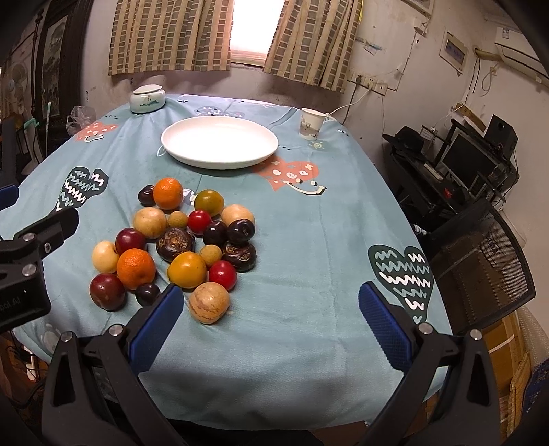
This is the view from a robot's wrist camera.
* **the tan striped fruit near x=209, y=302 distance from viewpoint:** 171 millimetres
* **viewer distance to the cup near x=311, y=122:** 529 millimetres
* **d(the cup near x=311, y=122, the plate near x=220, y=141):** 257 millimetres
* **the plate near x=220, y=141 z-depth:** 449 millimetres
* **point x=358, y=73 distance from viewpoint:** 970 millimetres
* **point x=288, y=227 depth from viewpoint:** 305 millimetres
